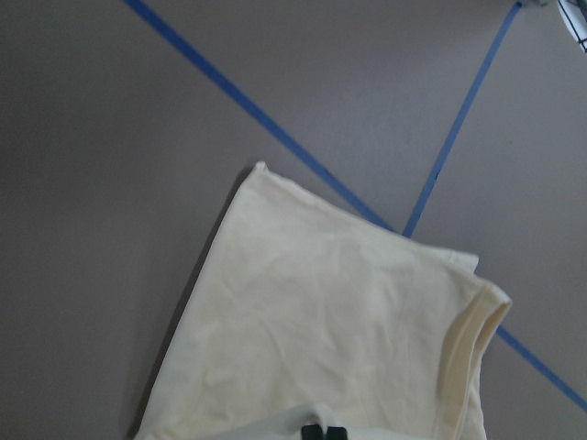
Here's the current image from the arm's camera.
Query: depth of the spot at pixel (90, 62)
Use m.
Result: The spot at pixel (90, 62) sits about 0.287 m away.
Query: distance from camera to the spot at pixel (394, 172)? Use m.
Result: Around 0.395 m.
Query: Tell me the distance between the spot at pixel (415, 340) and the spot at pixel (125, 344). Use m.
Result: Estimated: 0.243 m.
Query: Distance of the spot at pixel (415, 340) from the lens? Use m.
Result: 0.382 m or so.
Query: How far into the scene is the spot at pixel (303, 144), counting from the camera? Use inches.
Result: Around 13.9 in.
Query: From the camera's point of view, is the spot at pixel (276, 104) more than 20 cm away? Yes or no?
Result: yes
